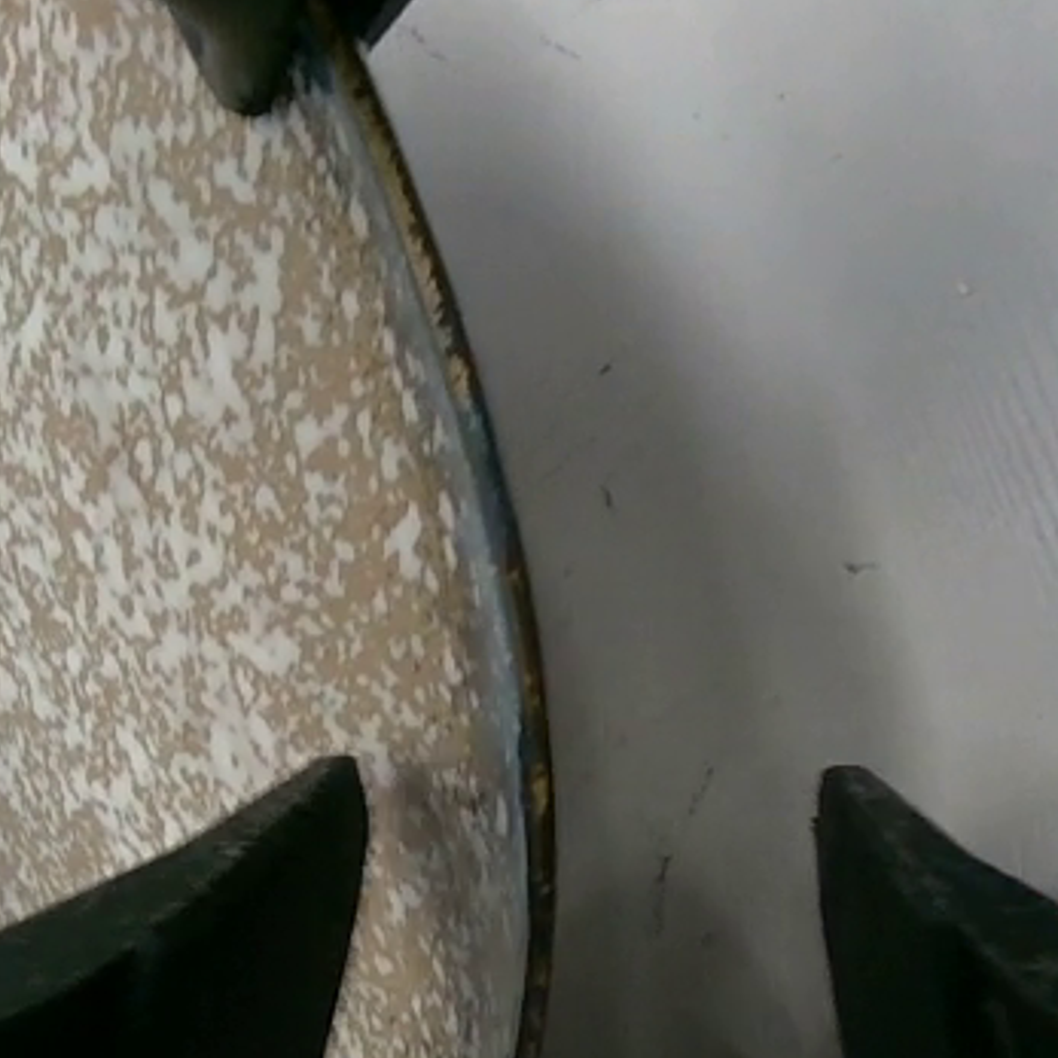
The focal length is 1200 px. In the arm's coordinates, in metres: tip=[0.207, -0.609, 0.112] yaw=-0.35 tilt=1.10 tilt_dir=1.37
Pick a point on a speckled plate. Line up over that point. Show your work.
Speckled plate: at (80, 410)
Going straight down, the gripper lands at: (586, 792)
Gap right in the image ≈ -0.075 m
Gap up in the image ≈ 0.056 m
Image right, in the arm's axes = (cos(yaw), sin(yaw)) = (cos(-0.35), sin(-0.35)) = (0.939, -0.343)
Image up, in the arm's axes = (-sin(yaw), cos(yaw)) = (0.343, 0.939)
Move = gap right × image right + gap up × image up = -0.075 × (0.939, -0.343) + 0.056 × (0.343, 0.939) = (-0.051, 0.078) m
Target = tip + move = (0.207, -0.609) + (-0.051, 0.078) = (0.156, -0.531) m
Distance to move = √((-0.051)² + 0.078²) = 0.093 m
Lined up before the move (within 0.02 m)? 0.093 ≥ 0.02, so no
